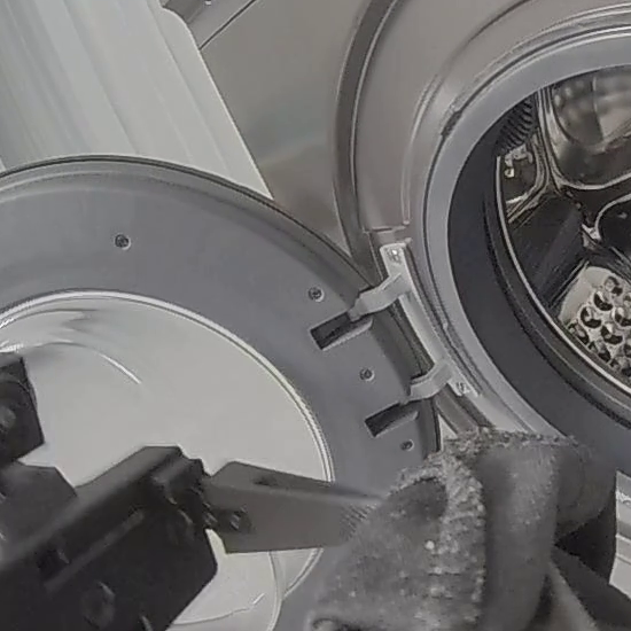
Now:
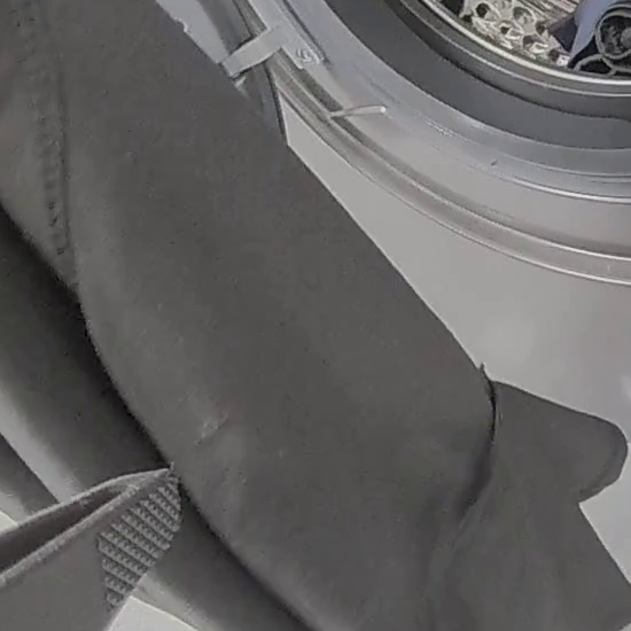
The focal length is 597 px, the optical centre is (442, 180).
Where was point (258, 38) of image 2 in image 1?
[428, 374]
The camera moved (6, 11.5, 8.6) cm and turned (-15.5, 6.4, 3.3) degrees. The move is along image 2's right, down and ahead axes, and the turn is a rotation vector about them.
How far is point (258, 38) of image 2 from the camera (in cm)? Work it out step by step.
Match in image 1: (428, 374)
Lens distortion: too large to triangulate
Estimated depth: about 35.1 cm
